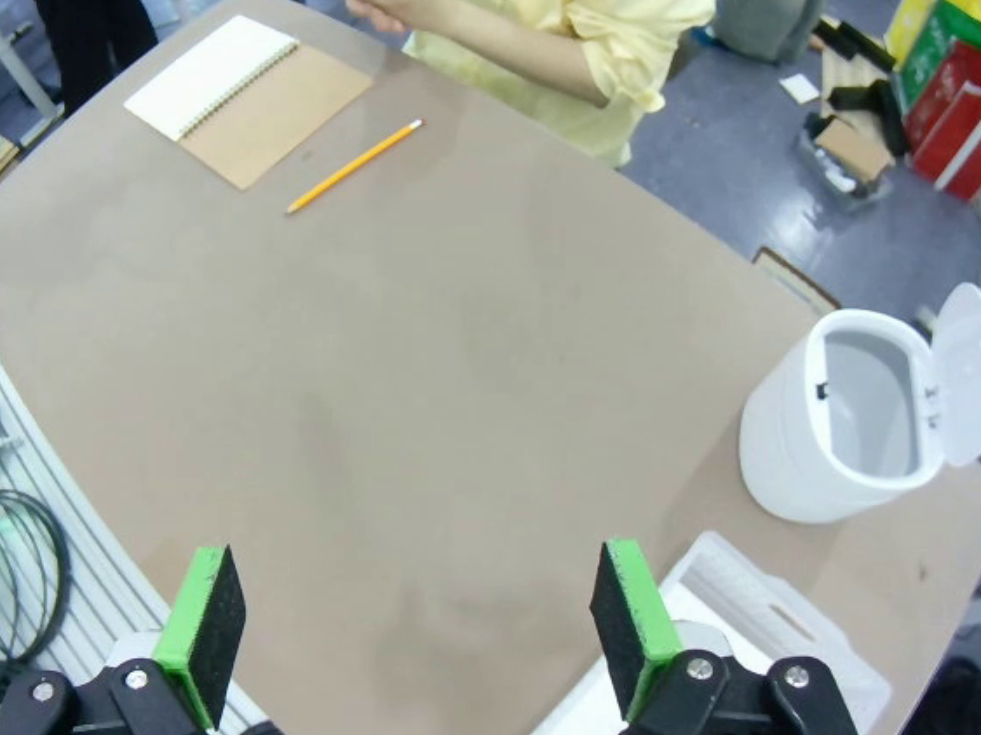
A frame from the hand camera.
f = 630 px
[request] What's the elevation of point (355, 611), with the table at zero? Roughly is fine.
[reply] 0 centimeters.
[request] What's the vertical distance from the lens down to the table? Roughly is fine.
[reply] 51 centimeters.
